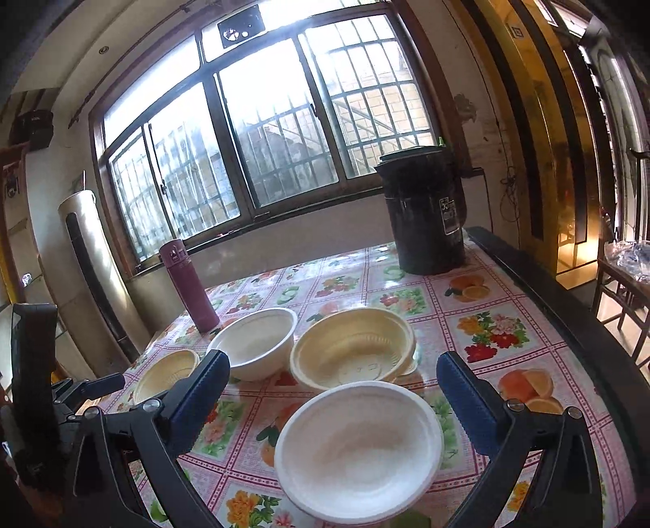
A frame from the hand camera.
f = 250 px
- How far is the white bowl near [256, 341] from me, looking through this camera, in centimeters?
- ~40.2 centimeters.
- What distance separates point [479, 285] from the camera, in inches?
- ~14.8 inches.
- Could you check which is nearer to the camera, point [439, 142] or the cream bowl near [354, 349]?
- The cream bowl near [354, 349].
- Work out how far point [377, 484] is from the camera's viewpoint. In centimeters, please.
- ~15.7 centimeters.
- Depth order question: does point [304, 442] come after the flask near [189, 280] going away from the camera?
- No.
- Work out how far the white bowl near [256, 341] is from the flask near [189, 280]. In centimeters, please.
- ~24.2 centimeters.
